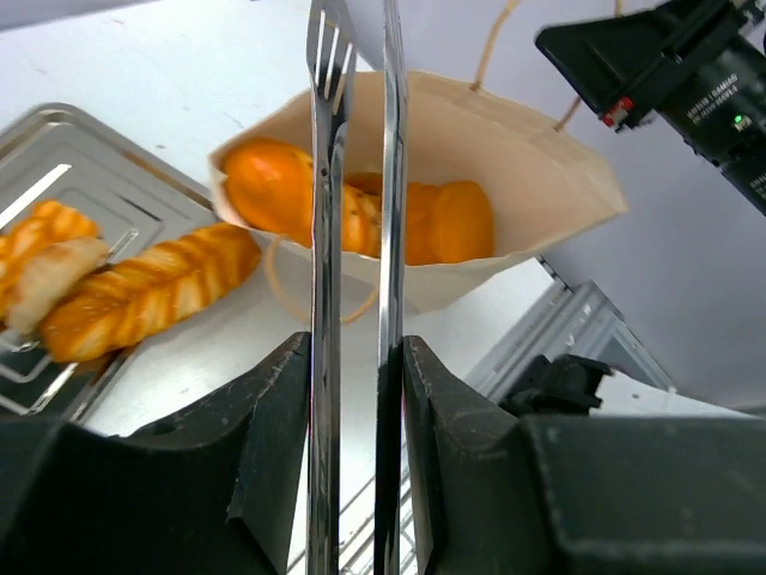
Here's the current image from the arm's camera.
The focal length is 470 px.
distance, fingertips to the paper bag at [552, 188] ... 32.9 cm
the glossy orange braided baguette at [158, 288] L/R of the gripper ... left
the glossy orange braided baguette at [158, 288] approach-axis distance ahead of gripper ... 22.7 cm
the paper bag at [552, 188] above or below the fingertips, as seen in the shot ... above
